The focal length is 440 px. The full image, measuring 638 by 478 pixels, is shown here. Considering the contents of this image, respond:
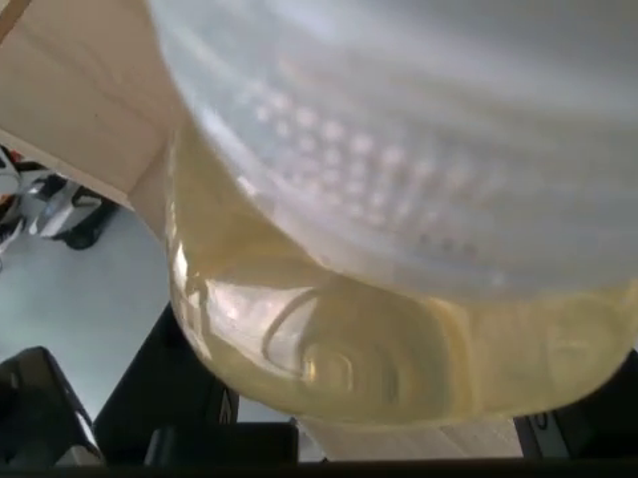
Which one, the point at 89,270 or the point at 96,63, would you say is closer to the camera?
the point at 96,63

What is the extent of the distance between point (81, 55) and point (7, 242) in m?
2.973

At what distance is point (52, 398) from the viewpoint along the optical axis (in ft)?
1.670

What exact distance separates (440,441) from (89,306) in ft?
6.968

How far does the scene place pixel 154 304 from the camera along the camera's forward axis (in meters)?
1.810

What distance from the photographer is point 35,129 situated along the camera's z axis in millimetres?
597

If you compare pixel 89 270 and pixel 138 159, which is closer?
pixel 138 159

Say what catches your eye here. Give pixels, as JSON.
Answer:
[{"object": "bottle", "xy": [428, 239]}]

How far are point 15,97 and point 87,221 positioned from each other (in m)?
1.858

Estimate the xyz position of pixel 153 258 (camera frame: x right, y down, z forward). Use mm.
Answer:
(-742, 85, 1944)

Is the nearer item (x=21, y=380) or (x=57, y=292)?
(x=21, y=380)

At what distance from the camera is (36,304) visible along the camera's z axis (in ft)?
7.749

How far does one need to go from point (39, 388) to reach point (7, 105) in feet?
1.209

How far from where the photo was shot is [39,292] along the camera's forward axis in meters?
2.400

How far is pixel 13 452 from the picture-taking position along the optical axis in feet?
1.565

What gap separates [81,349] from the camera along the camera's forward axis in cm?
196.6

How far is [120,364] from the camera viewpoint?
1772 mm

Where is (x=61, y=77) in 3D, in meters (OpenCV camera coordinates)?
(-0.352, -0.222, 0.586)
